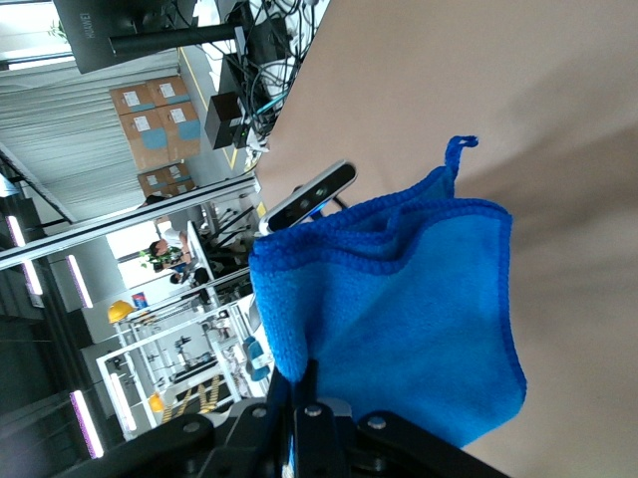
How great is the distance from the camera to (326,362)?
163 mm

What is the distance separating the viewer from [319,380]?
0.531 ft

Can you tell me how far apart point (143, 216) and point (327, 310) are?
4.402 feet

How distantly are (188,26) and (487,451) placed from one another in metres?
1.180

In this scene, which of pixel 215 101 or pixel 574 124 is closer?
pixel 574 124

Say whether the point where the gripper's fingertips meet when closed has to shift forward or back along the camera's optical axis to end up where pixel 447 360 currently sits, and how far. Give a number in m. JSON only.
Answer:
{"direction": "forward", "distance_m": 0.026}

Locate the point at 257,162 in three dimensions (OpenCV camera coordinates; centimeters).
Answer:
(-20.9, -25.5, 126.4)

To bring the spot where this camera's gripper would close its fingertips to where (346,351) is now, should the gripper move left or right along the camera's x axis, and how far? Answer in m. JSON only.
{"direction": "right", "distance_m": 0.022}

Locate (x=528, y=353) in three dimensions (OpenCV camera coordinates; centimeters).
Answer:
(27.0, 14.7, 49.9)

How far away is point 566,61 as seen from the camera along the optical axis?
34.8 cm

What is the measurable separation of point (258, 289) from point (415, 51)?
472 millimetres

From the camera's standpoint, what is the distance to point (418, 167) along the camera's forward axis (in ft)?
1.883

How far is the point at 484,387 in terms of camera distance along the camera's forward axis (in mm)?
197

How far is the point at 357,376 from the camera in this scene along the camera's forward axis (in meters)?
0.170

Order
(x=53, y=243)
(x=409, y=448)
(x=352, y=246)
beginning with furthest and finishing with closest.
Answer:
1. (x=53, y=243)
2. (x=352, y=246)
3. (x=409, y=448)

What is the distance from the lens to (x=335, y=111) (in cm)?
73.0

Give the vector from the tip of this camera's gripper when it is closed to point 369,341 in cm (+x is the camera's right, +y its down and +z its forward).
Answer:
(3.2, -1.5, 0.7)

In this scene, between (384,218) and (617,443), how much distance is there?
18.34 inches

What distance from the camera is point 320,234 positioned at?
15.2cm

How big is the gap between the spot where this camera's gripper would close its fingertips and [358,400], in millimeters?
30

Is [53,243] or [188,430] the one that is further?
[53,243]

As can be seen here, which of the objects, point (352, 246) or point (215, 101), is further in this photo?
point (215, 101)

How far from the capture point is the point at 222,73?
1.095 metres

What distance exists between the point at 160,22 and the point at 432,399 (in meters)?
1.143

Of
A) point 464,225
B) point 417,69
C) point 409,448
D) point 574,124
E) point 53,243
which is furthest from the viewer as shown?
point 53,243

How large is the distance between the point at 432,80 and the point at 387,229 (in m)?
0.401

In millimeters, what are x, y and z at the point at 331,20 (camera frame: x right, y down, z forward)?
(17, -370, 643)
